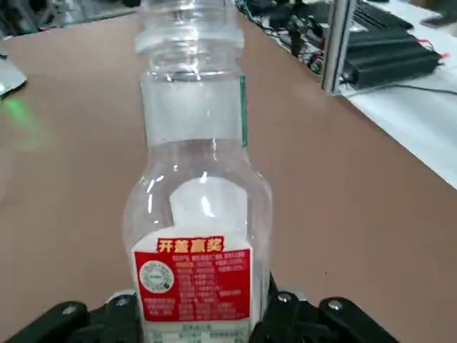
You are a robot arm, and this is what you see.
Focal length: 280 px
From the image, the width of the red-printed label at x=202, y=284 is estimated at 3.9 cm.
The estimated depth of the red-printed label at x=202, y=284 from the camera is 9.6 cm.
